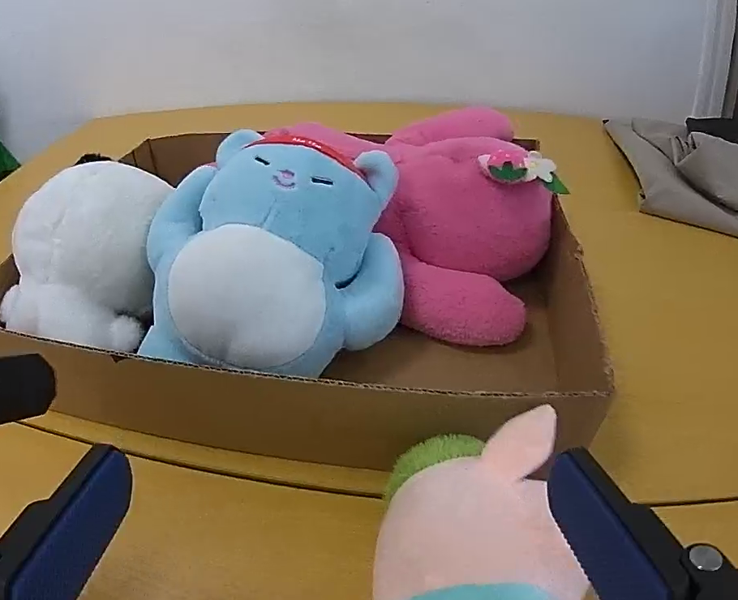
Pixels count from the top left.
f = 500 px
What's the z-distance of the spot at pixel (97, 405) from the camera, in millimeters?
about 293 millimeters

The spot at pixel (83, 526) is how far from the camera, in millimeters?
about 79 millimeters

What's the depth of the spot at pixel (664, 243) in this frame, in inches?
about 19.5 inches

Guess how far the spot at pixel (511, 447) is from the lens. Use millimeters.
about 211 millimeters

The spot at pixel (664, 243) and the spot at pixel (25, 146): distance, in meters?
about 1.357 meters

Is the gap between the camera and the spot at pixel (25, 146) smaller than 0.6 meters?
nope

